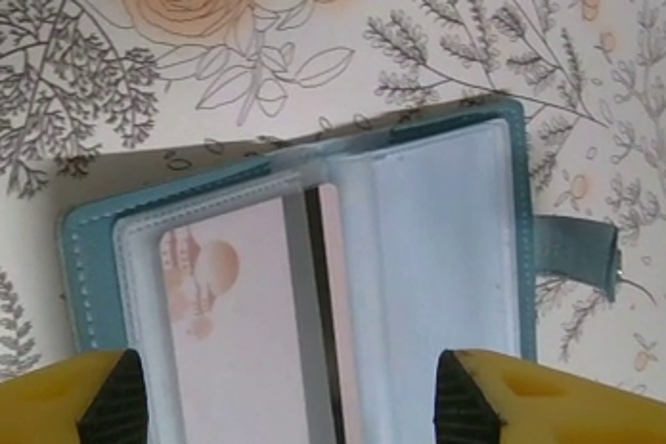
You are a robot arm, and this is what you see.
Input: what's the forward distance to the wallet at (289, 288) from the fingertips along the gripper's pointing direction
Output: 80mm
